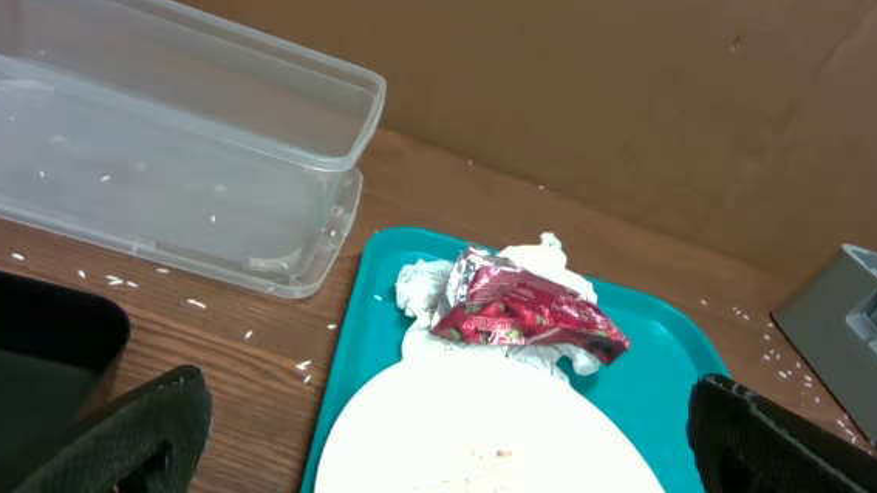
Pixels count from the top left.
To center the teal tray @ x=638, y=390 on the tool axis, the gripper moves 13.5cm right and 20.2cm down.
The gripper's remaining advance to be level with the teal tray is 20.1cm.
